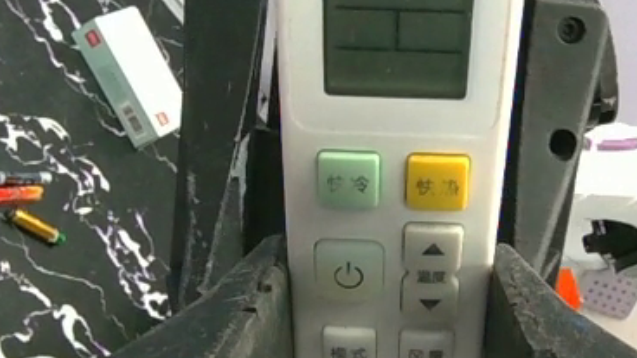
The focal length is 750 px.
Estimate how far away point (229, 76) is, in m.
0.200
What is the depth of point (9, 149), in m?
0.545
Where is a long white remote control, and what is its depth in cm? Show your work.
Location: (404, 78)
Opposite edges: (283, 131), (506, 144)
Apparent size = sqrt((506 - 283)^2 + (144 - 131)^2) = 223 px
Physical size: about 3.5 cm
Distance from the camera = focal length * physical size / apparent size = 750 * 3.5 / 223 = 11.8 cm
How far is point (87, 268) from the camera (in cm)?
57.0
